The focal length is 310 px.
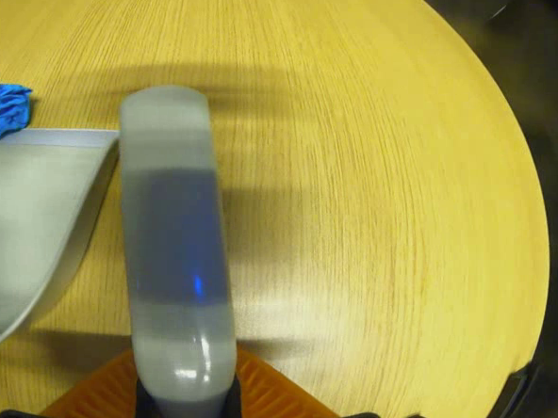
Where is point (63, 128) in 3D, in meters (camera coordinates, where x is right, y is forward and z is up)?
(-0.118, 0.135, 0.056)

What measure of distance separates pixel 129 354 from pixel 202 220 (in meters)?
0.076

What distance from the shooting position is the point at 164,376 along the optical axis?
7.8 centimetres

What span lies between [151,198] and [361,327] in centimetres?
13.1

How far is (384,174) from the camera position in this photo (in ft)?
0.591

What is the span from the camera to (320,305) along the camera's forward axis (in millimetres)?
148

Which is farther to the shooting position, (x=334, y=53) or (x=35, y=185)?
(x=334, y=53)

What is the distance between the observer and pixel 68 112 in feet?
0.473

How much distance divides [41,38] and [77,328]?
10.21 inches

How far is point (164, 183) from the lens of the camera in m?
0.096

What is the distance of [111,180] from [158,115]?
0.061m

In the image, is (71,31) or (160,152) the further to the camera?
(71,31)

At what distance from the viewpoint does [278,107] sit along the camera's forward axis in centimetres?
17.6

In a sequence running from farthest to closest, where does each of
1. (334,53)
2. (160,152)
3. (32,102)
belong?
(334,53), (32,102), (160,152)

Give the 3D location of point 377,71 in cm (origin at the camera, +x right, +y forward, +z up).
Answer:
(8.7, 21.0, 12.2)

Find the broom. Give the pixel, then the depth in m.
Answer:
(172,240), 0.091 m

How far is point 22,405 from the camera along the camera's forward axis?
8.8 centimetres

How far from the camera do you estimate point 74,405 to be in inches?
2.39
